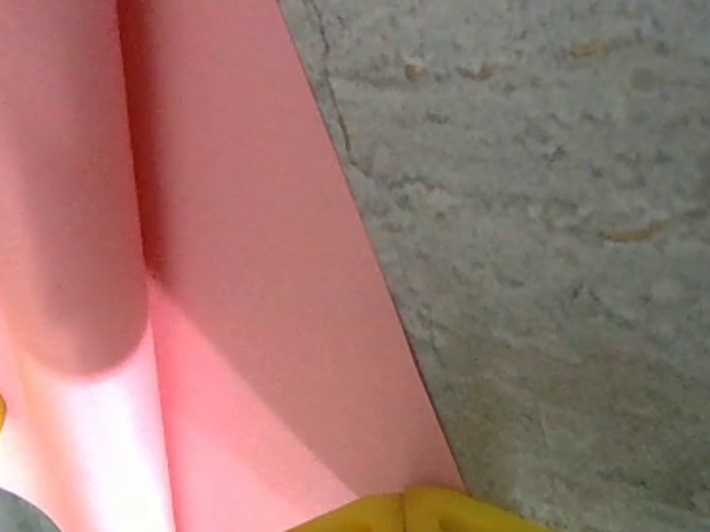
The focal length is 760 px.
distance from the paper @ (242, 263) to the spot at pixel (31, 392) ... 0.044 meters
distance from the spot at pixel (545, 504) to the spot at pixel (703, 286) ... 0.032 meters
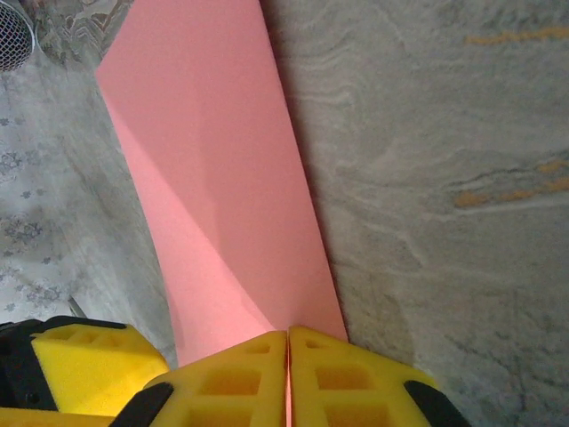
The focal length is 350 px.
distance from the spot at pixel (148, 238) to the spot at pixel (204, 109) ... 0.097 meters
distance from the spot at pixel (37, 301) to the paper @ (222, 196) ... 0.640 meters
